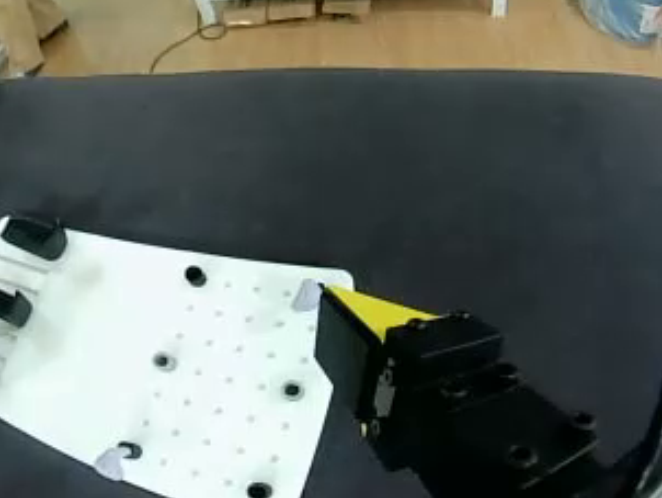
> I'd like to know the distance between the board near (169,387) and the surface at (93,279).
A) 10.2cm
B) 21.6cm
A)
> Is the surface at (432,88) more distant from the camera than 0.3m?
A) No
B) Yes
B)
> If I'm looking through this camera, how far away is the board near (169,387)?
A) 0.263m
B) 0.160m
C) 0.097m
A)
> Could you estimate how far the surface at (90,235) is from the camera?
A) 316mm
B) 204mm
A)
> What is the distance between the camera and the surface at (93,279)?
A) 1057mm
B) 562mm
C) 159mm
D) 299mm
D)
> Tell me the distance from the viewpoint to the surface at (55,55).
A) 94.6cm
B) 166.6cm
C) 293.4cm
B)
